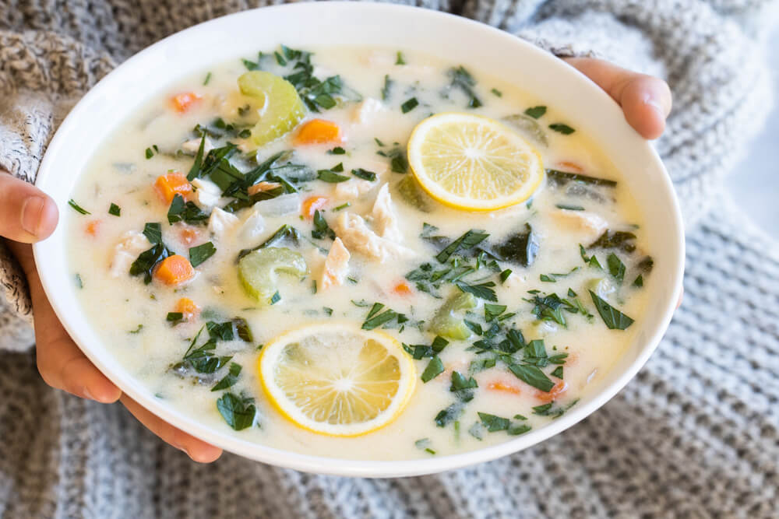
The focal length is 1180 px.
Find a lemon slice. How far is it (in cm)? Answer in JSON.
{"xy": [336, 378], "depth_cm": 39.2}
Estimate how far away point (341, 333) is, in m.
0.40
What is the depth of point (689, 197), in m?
0.56
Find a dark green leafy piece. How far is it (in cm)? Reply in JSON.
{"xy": [578, 178], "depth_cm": 45.9}
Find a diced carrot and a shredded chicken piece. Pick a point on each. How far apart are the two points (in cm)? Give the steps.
Diced carrot: at (318, 133), depth ≈ 46.5 cm
Shredded chicken piece: at (367, 239), depth ≈ 42.8 cm
Offset across the image ≈ 4.7 cm
Depth offset = 46.5 - 42.8 = 3.7 cm
Distance = √(offset across the image² + depth offset²) = √(4.7² + 3.7²) = 6.0 cm
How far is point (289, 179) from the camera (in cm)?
45.2
